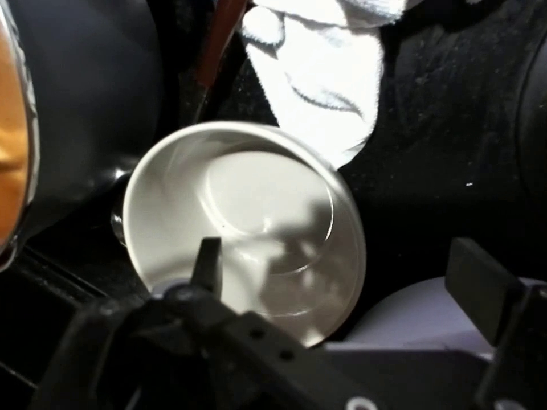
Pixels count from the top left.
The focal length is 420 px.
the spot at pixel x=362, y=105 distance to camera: 247 mm.
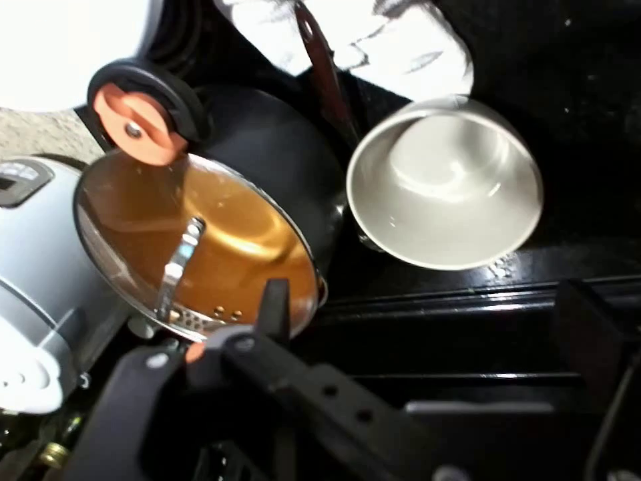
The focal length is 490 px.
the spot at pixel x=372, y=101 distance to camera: 448 mm.
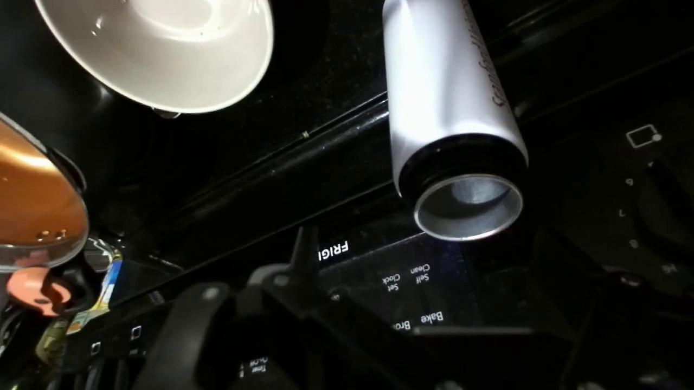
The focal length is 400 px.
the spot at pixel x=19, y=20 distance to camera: 294 mm.
